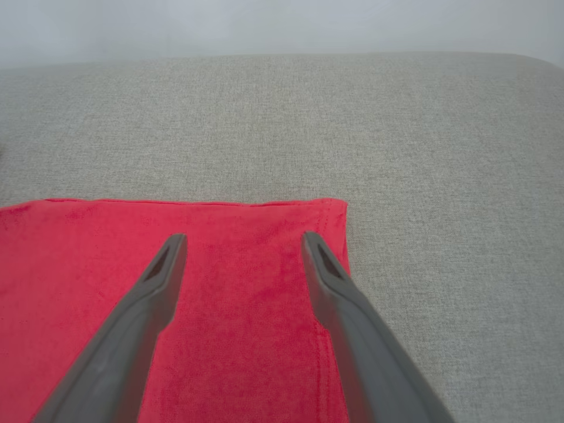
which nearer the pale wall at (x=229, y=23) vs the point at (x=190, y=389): The point at (x=190, y=389)
